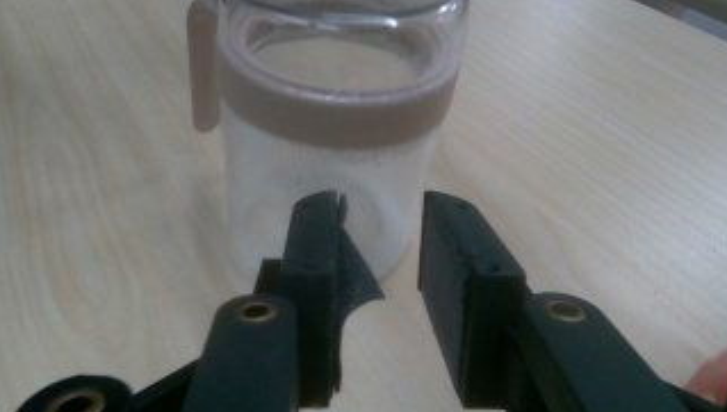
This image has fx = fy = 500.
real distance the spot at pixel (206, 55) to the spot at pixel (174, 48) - 15 cm
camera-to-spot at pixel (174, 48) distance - 32 cm
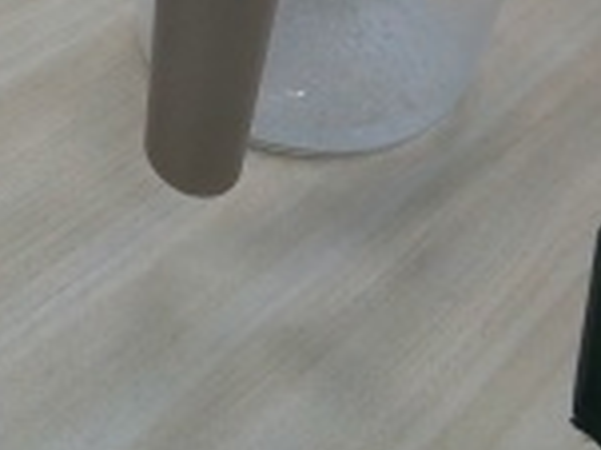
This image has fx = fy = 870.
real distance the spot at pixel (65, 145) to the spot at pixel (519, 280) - 10 cm
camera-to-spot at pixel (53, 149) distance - 18 cm
